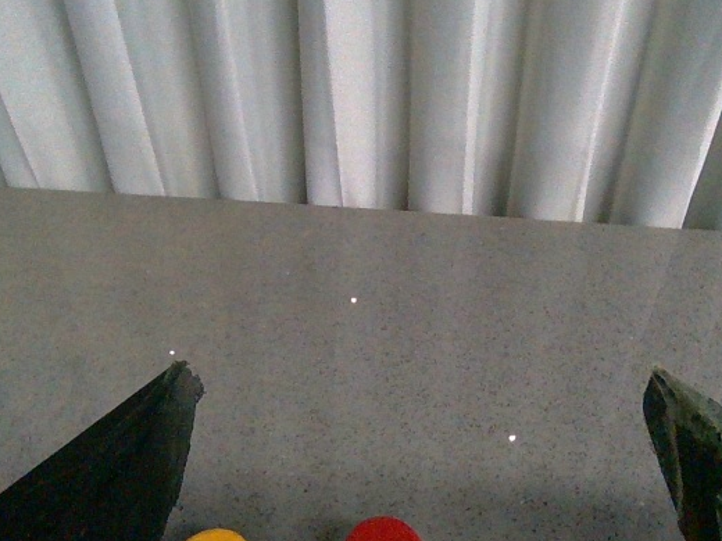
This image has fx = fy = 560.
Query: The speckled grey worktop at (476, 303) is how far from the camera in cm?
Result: around 54.1 cm
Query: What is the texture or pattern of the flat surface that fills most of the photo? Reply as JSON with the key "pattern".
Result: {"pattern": "speckled"}
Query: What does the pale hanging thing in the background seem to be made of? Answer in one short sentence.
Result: It seems to be made of fabric.
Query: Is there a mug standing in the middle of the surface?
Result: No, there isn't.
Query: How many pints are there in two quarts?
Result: Four pints
